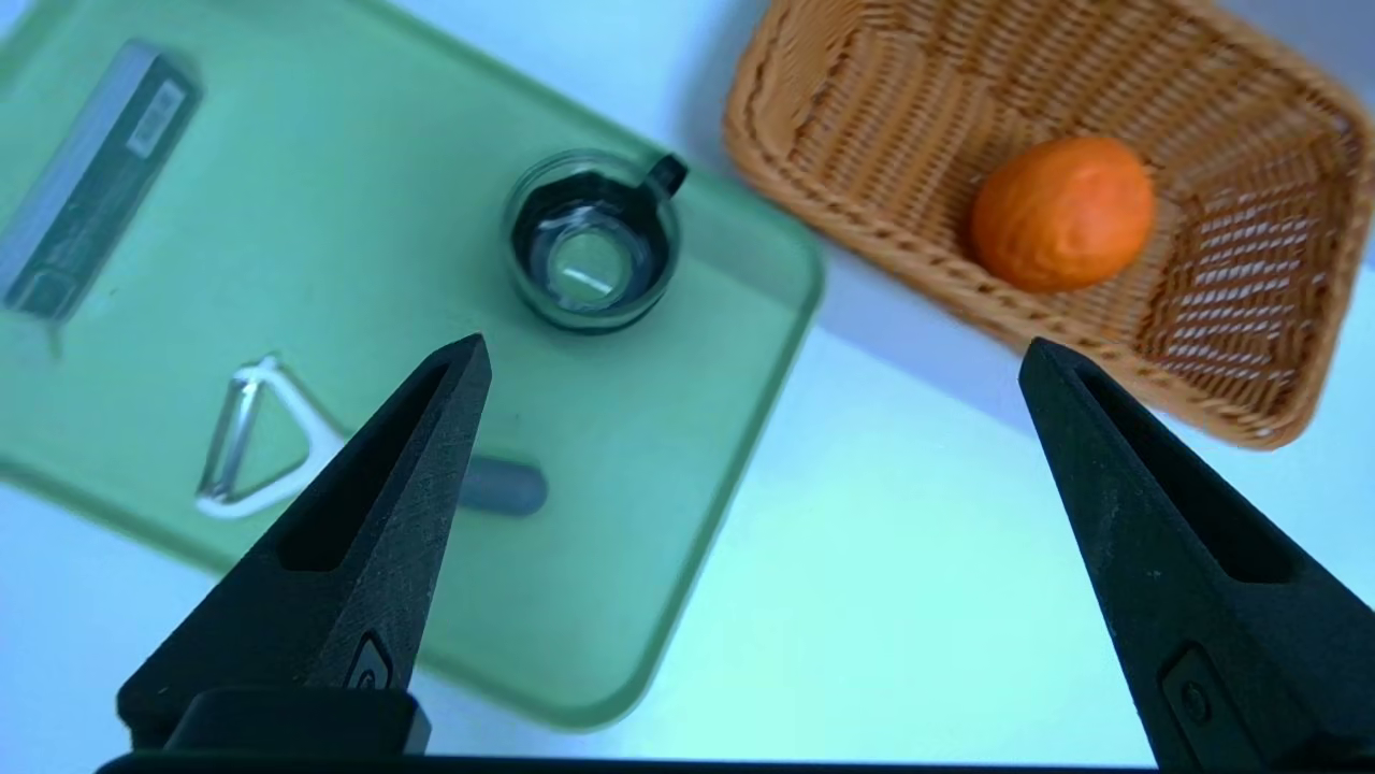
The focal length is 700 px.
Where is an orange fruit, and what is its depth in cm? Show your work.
Pixel: (1062, 213)
Opposite edges: (1053, 140), (1069, 291)
Apparent size = √((1069 - 1053)² + (291 - 140)²) = 152 px
Real size ≈ 6.9 cm
Depth = focal length × real size / apparent size = 700 × 6.9 / 152 = 31.8 cm
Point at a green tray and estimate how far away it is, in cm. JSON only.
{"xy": [645, 452], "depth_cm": 33.6}
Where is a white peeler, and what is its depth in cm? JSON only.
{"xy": [252, 446], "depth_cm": 30.6}
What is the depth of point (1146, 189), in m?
0.311
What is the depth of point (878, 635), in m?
0.343
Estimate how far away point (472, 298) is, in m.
0.333
